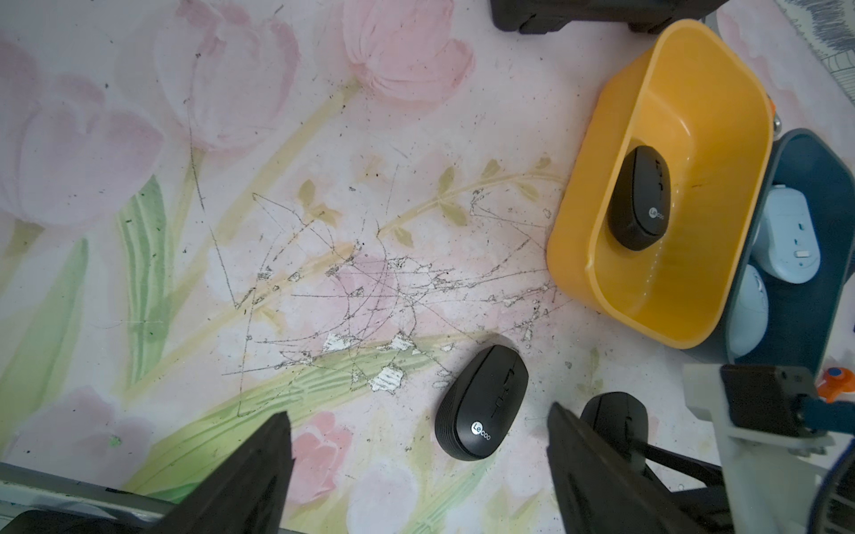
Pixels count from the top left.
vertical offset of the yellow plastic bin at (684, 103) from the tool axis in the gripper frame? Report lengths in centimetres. 8.6 centimetres up
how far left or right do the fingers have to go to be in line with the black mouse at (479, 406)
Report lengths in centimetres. 4.6 centimetres right
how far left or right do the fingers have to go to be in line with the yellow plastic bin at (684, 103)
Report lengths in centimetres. 27.4 centimetres right
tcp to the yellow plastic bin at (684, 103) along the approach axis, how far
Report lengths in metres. about 0.286 metres
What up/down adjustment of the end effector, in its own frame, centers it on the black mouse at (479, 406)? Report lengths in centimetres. 12.0 centimetres down
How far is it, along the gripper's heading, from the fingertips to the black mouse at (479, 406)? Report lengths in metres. about 0.104 metres
